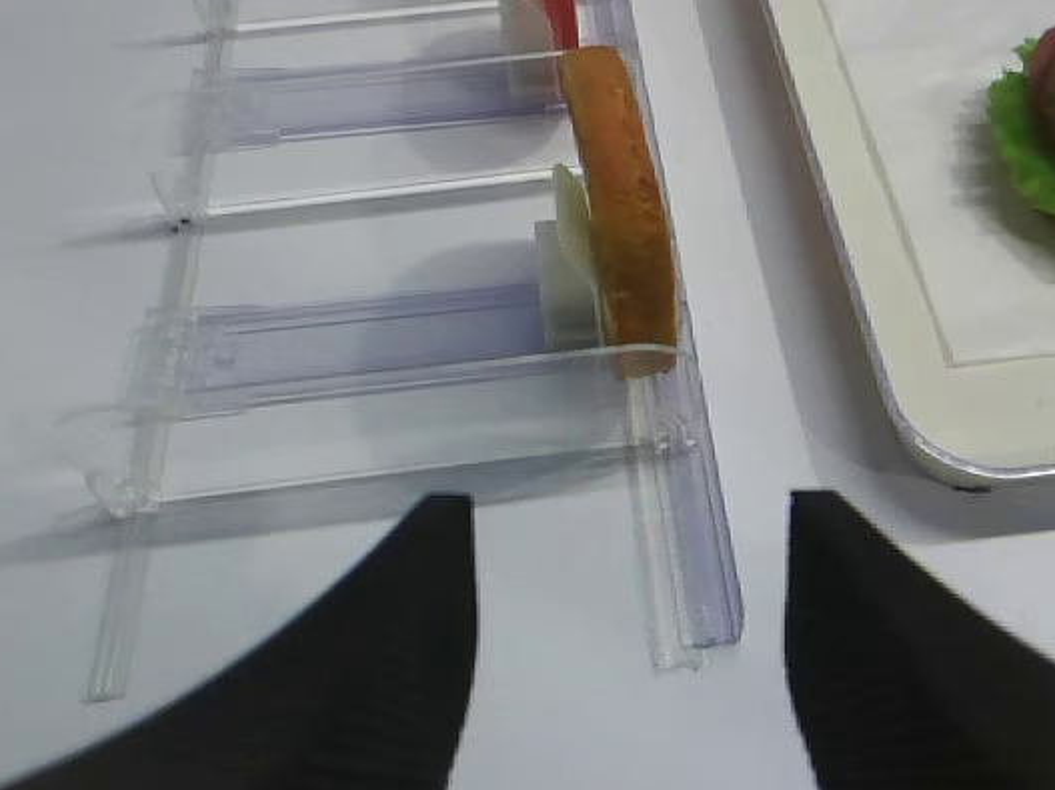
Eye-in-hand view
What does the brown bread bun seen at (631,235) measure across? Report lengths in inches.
approx. 0.7 in
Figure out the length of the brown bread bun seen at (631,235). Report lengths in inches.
approx. 3.4 in
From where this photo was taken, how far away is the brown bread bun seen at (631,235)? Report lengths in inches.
approx. 9.9 in
